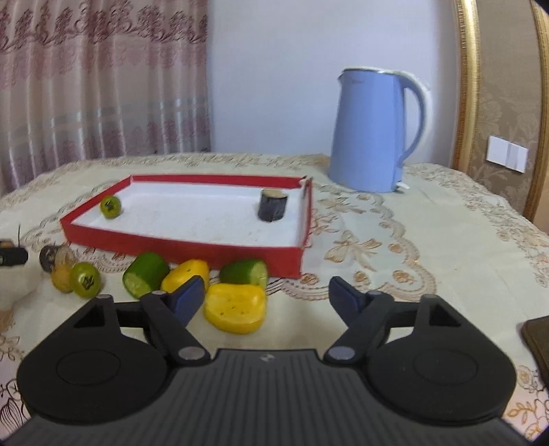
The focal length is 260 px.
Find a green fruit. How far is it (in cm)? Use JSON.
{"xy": [244, 271], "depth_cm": 20.0}
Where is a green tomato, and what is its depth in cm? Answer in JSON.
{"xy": [111, 206], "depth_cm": 31.9}
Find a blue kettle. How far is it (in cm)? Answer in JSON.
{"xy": [369, 152], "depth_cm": 41.9}
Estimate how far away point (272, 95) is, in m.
1.148
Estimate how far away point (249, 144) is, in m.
1.321
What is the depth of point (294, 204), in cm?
36.8
